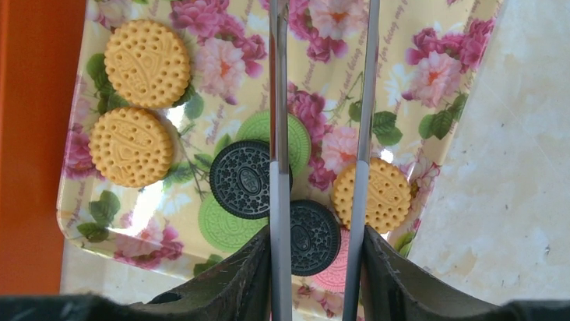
The width across the orange cookie @ x=131, y=148 works out to 1.9 in.
The orange cookie @ x=131, y=148 appears at a camera distance of 7.8 in.
The distance between the lens and the black cookie @ x=314, y=226 is 7.8 in.
